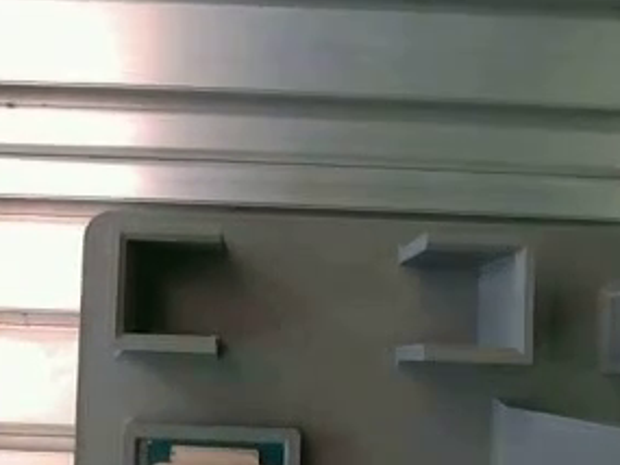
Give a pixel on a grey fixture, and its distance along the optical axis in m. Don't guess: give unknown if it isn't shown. column 405, row 444, 0.29 m
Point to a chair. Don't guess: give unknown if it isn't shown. unknown
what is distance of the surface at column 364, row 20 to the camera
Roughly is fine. The range from the camera to the surface at column 364, row 20 is 0.32 m.
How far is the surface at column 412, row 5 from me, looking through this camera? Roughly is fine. From the lens, the surface at column 412, row 5 is about 0.32 m away.
